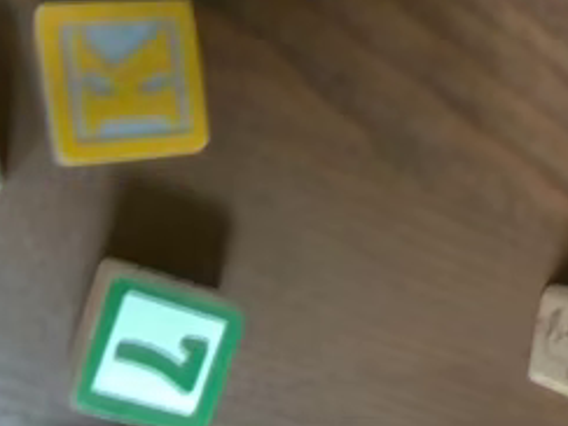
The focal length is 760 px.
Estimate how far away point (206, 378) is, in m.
0.167
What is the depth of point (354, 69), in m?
0.198
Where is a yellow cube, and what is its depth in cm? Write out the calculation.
Position in the image: (118, 45)
Opposite edges: (112, 0), (131, 161)
Size in pixels = √((131 − 112)² + (161 − 0)²) = 162 px
Real size ≈ 3.1 cm
Distance = focal length × real size ÷ size in pixels = 760 × 3.1 ÷ 162 = 14.5 cm
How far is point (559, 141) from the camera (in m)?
0.225
